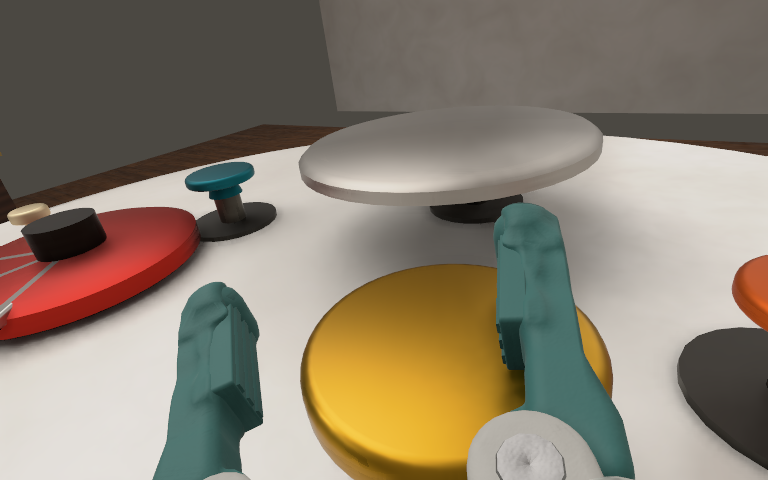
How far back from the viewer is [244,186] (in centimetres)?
59.5

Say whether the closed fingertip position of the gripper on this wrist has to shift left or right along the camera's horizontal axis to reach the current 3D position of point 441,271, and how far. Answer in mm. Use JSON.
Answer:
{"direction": "right", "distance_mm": 23}

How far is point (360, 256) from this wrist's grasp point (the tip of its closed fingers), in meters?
0.24

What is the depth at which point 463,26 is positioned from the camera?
4.24 meters

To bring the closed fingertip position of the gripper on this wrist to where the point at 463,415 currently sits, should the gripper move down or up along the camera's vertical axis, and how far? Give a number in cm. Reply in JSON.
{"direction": "down", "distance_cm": 2.6}

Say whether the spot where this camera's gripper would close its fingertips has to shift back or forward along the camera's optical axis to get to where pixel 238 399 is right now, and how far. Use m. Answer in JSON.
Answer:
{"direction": "back", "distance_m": 0.031}

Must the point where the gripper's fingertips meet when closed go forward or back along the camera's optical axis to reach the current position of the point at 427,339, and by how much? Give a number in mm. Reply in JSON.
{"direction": "back", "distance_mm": 17}

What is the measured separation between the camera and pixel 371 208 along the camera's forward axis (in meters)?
0.46

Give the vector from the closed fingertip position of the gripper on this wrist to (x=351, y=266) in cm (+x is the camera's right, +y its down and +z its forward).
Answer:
(-2.3, 1.3, 23.0)

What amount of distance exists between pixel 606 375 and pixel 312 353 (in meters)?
0.07

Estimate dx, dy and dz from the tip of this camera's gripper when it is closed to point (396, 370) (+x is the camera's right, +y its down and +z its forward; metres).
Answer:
(0.007, 0.021, -0.026)

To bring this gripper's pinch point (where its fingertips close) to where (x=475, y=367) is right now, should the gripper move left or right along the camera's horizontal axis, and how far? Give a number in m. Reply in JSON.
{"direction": "right", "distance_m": 0.025}

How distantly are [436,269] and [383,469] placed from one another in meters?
0.07

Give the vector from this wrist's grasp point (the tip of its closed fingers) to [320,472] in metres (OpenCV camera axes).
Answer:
(-0.024, 0.096, 0.067)

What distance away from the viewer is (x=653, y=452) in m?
0.18

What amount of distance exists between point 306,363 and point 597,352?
2.69 inches

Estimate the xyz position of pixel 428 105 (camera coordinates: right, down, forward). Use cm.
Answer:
(51.9, -156.9, 486.6)

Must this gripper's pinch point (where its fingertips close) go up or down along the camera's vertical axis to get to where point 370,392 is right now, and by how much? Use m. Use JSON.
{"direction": "down", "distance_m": 0.024}

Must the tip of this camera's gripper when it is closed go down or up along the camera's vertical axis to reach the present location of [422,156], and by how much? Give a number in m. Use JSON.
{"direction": "up", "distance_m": 0.070}

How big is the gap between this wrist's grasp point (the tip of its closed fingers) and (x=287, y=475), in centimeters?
12.5
